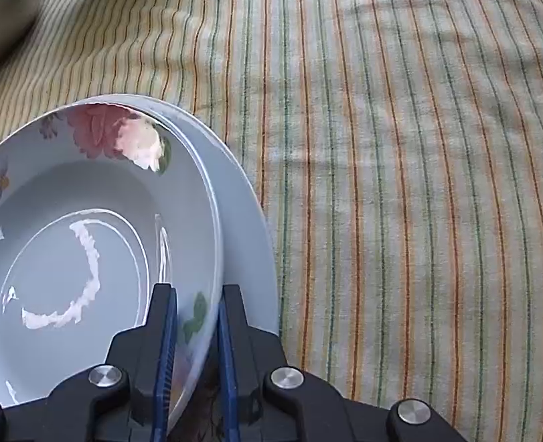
The estimated depth of the spot at (125,396) from the camera is 7.4 cm.
The spot at (225,278) and the spot at (360,148) are 8.0 cm apart.
The spot at (29,49) appears at a camera distance of 26.8 cm.
From the spot at (318,147) to the spot at (29,49) it is 25.5 cm.
Subtracting the depth of the spot at (225,278) from that of the spot at (360,148) gives 4.4 cm.
A straight line from the spot at (272,341) to the spot at (125,396) would be 3.7 cm long.
The camera is separated from the spot at (272,341) by 9.6 cm.
The range from the camera to the spot at (37,181) is 17.9 cm.
